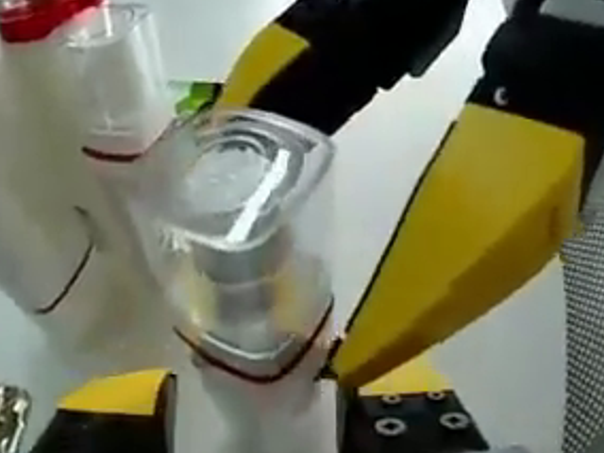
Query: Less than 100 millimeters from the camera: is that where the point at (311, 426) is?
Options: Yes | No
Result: No
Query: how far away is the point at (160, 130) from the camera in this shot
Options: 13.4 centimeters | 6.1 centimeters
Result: 13.4 centimeters
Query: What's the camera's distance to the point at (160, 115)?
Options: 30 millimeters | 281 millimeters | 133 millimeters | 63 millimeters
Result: 133 millimeters
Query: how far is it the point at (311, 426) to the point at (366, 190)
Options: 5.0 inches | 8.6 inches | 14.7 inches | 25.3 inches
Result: 5.0 inches
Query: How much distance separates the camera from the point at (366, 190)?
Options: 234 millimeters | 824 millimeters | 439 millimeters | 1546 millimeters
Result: 234 millimeters
